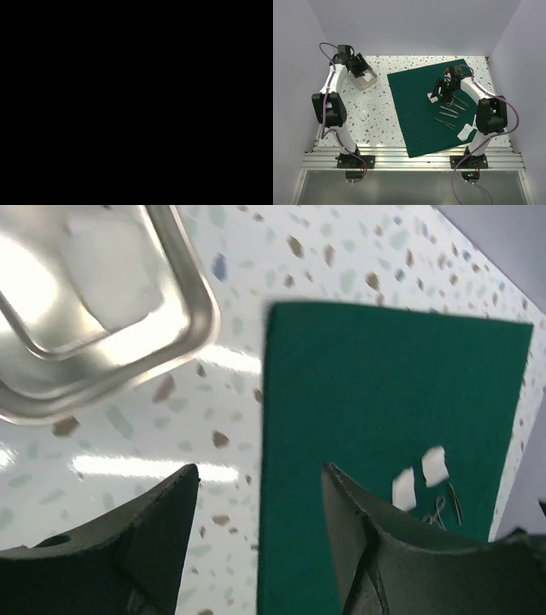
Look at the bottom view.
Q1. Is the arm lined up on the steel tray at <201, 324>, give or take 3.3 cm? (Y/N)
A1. N

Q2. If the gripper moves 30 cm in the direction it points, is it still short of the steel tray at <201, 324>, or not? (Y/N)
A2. N

